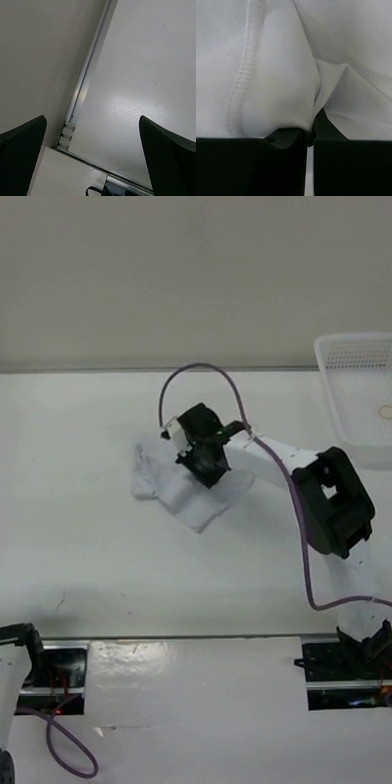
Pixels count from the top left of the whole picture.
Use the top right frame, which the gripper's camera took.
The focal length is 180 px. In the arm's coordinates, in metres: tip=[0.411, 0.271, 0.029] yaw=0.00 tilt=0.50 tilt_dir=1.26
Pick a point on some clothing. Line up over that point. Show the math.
Clothing: at (362, 37)
Where the gripper would land: (311, 100)
Offset right in the image ≈ 0.042 m
Offset up in the image ≈ 0.052 m
Image right, in the arm's axes = (cos(yaw), sin(yaw)) = (cos(0.00), sin(0.00)) = (1.000, 0.000)
Image up, in the arm's axes = (-sin(yaw), cos(yaw)) = (0.000, 1.000)
Move = offset right × image right + offset up × image up = 0.042 × (1.000, 0.000) + 0.052 × (0.000, 1.000) = (0.042, 0.052) m
Target = tip + move = (0.411, 0.271) + (0.042, 0.052) = (0.453, 0.323) m
Distance to move = √(0.042² + 0.052²) = 0.067 m
Already lined up (within 0.02 m)? 0.067 ≥ 0.02, so no
